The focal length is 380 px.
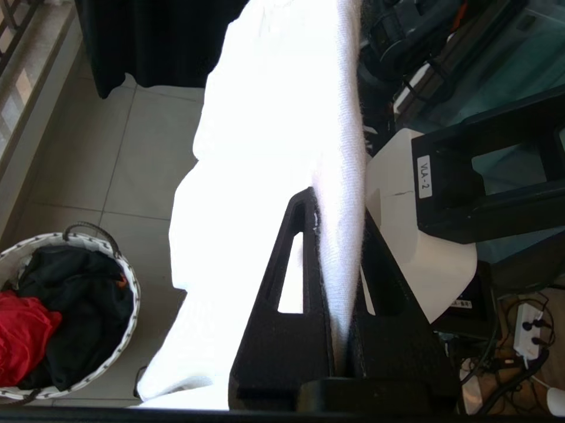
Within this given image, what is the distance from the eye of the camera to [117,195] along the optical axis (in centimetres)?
140.5

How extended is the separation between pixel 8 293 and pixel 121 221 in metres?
0.497

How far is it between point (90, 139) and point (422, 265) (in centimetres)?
147.7

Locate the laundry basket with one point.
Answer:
(135, 305)

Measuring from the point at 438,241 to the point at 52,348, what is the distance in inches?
36.00

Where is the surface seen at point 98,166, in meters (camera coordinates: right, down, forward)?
(-0.682, -0.166, 1.429)

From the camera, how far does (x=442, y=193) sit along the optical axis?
281 millimetres

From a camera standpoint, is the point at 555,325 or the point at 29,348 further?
the point at 555,325

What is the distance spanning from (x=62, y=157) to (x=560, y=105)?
1526 millimetres

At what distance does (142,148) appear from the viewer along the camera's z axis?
1.508 meters

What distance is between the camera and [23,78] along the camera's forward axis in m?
1.228

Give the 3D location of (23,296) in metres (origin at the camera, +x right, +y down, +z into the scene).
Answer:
(-0.620, 0.205, 0.917)

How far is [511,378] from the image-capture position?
1431 mm

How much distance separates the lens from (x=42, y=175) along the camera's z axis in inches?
53.82

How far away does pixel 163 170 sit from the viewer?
149.6 cm

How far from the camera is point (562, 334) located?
1.586m

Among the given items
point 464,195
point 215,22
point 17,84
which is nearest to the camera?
point 464,195
